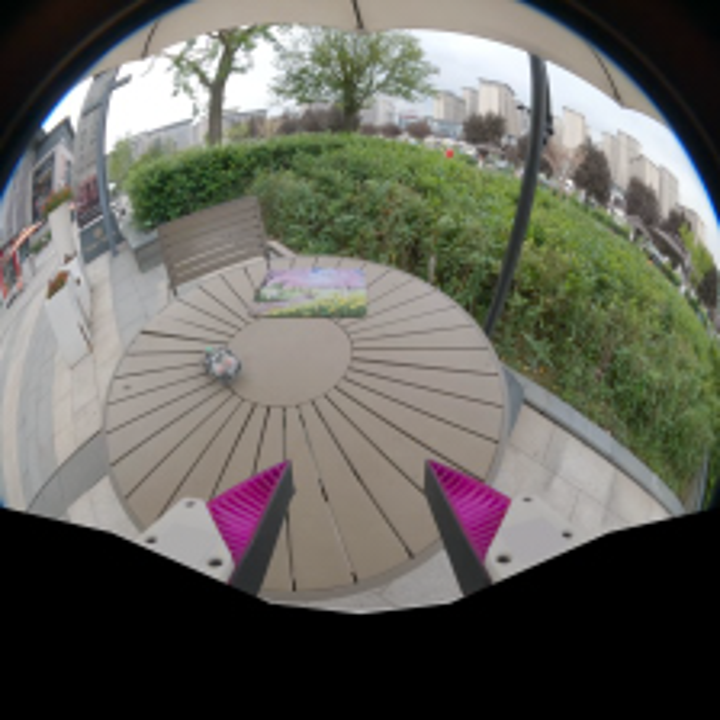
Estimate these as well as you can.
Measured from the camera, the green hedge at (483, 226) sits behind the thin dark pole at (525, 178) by eighty-six centimetres.
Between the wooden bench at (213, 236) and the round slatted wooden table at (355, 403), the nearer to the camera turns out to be the round slatted wooden table.
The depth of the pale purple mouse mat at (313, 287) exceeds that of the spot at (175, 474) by thirty-five centimetres.
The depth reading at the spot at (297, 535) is twenty-nine centimetres.
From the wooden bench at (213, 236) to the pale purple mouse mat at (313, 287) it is seventy-five centimetres.
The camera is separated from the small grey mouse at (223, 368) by forty-five centimetres.
